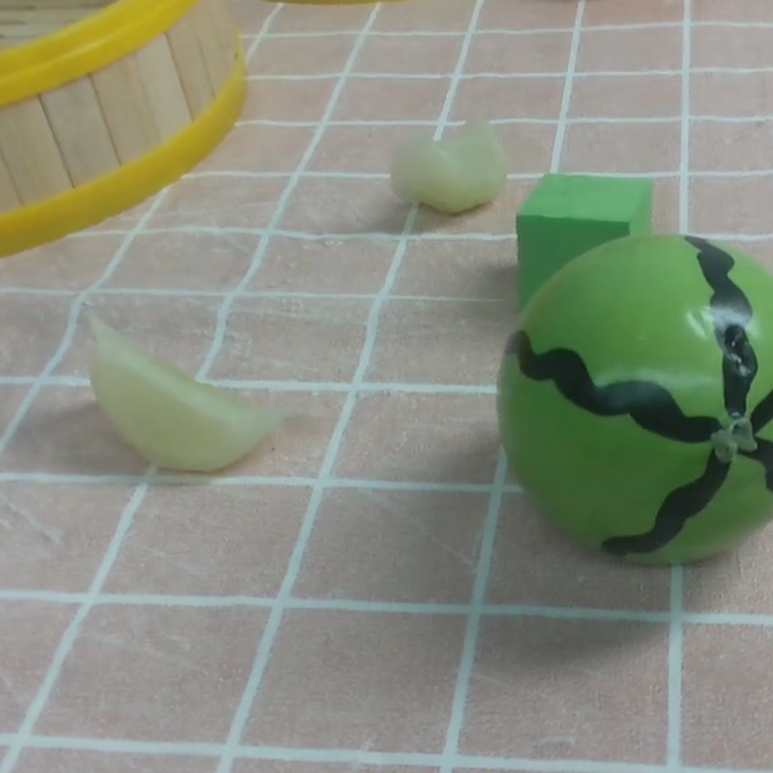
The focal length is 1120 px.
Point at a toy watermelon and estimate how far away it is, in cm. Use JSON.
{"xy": [663, 366], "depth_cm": 23.0}
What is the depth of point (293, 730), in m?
0.254
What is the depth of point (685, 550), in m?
0.256
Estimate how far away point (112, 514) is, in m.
0.308
